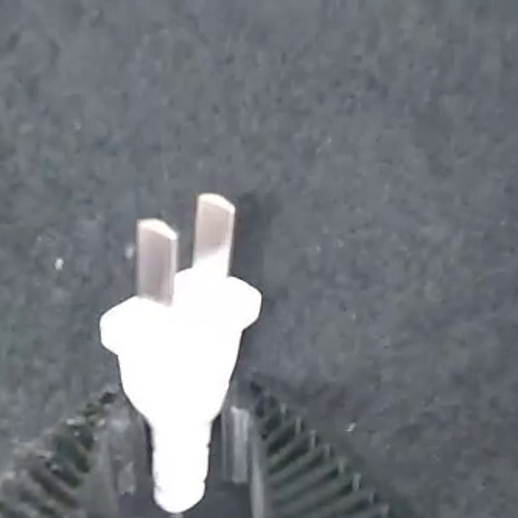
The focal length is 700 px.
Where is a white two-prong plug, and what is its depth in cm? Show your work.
Location: (175, 336)
Edge pixels: (101, 325), (233, 365)
Span in pixels = sqrt((233 - 101)^2 + (365 - 325)^2) = 138 px
Real span: about 2.1 cm
Depth = focal length * real span / span in pixels = 700 * 2.1 / 138 = 10.7 cm
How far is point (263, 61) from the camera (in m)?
0.102
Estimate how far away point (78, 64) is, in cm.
10.1
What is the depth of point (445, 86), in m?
0.104
